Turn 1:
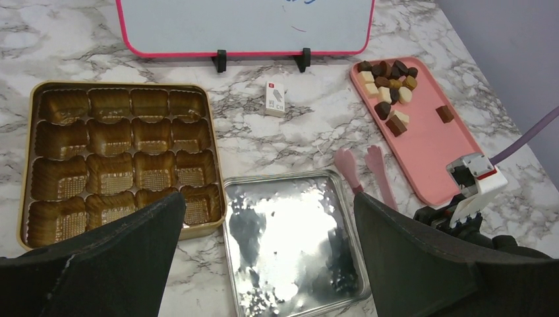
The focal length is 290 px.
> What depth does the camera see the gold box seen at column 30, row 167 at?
It's about 269 mm away.
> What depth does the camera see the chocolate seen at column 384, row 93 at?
Around 545 mm.
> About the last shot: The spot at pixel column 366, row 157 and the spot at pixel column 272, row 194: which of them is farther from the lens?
The spot at pixel column 366, row 157 is deeper.
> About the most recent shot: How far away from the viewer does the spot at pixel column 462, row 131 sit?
599 mm or so.
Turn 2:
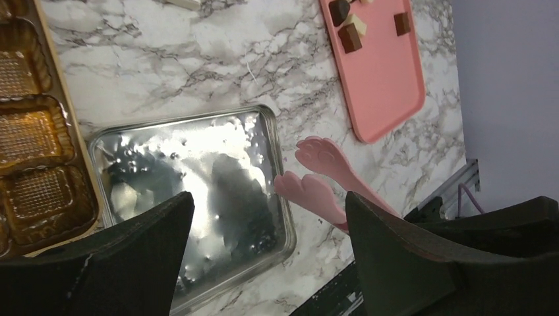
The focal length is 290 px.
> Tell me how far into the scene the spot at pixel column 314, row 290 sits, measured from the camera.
Maybe 392 mm.
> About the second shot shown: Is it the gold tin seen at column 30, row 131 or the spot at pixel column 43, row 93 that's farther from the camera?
I think the gold tin seen at column 30, row 131.
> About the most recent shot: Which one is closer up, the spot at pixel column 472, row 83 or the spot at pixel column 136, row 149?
Looks like the spot at pixel column 136, row 149.
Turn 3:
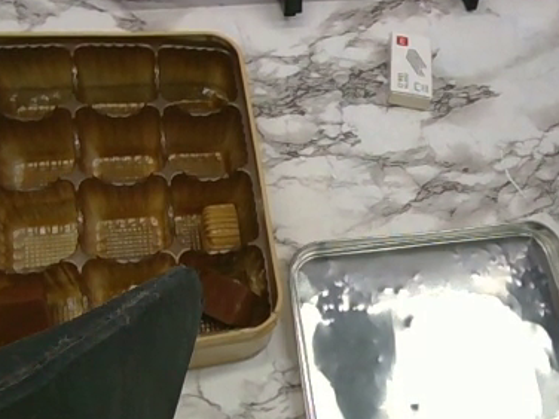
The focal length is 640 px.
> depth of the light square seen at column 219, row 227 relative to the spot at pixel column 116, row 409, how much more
Close to 252 mm.
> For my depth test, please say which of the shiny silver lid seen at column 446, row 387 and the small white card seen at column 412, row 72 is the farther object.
Probably the small white card.
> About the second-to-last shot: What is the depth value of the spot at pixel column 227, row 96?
Maybe 300 mm.
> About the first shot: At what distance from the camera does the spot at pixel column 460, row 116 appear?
About 629 mm.
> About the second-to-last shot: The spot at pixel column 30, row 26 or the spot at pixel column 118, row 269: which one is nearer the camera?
I'd say the spot at pixel column 118, row 269.
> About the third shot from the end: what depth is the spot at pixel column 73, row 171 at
I'd say 304 mm.
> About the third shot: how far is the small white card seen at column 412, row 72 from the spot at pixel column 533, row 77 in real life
Best guess: 110 mm.
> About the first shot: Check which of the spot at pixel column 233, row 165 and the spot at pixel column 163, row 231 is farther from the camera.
I'd go with the spot at pixel column 233, row 165.
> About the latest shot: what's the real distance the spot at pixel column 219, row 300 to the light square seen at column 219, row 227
Estimated: 42 mm.
